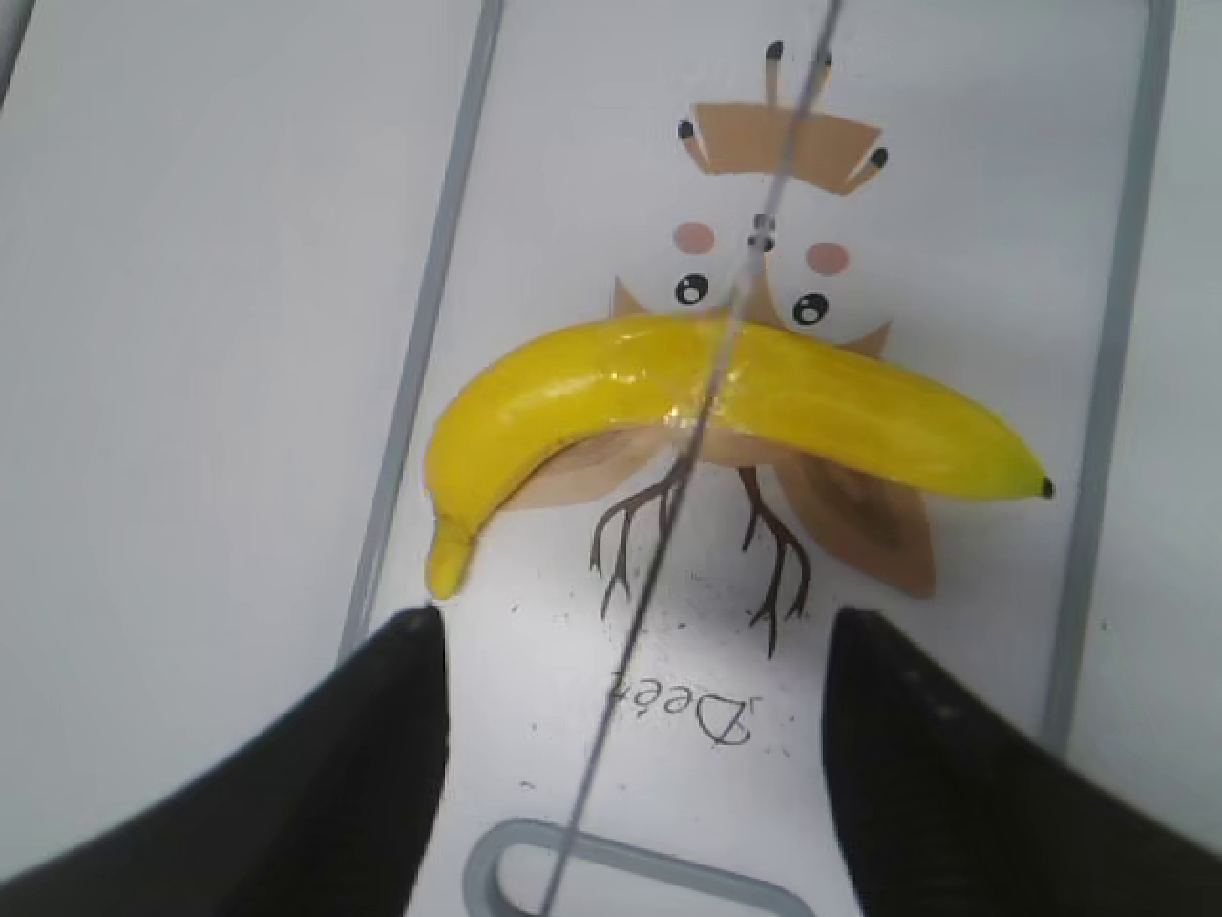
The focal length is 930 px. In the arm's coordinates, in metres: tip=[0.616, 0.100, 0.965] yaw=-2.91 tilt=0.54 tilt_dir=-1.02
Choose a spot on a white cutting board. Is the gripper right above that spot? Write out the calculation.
White cutting board: pixel (556, 230)
Going straight down, the gripper lands at: (728, 621)
Error right in the image ≈ -0.057 m
Error up in the image ≈ 0.128 m
Image right, in the arm's axes = (cos(yaw), sin(yaw)) = (cos(-2.91), sin(-2.91)) = (-0.973, -0.230)
Image up, in the arm's axes = (-sin(yaw), cos(yaw)) = (0.230, -0.973)
Move = error right · image right + error up · image up = -0.057 · (-0.973, -0.230) + 0.128 · (0.230, -0.973) = (0.085, -0.111) m
Target = tip + move = (0.616, 0.100) + (0.085, -0.111) = (0.701, -0.011) m
Length of the move = √(0.085² + (-0.111)²) = 0.140 m
Lined up (within 0.02 m)? 0.140 ≥ 0.02, so no
